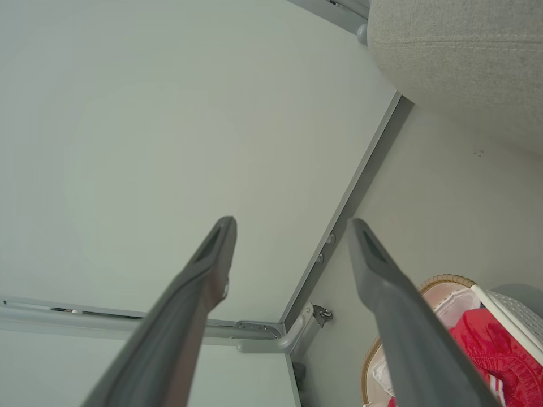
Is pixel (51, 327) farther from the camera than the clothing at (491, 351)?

yes

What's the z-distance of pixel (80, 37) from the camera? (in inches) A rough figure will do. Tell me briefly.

About 21 inches.

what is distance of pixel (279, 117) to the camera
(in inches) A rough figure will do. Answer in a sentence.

It's roughly 26 inches from the lens.

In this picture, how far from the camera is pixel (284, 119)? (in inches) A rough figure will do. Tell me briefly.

Estimated at 26 inches.

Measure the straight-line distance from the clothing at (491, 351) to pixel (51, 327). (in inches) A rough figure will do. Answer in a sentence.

It comes to 38 inches.

